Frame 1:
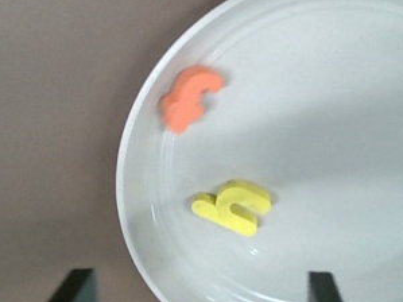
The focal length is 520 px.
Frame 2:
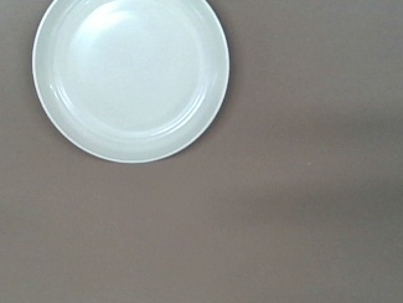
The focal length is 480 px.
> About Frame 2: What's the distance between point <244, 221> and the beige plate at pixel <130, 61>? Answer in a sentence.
The distance separating point <244, 221> and the beige plate at pixel <130, 61> is roughly 219 millimeters.
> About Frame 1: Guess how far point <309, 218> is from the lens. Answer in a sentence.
Point <309, 218> sits 256 millimeters from the camera.
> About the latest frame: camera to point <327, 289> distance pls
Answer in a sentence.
From the lens, point <327, 289> is about 576 millimeters away.
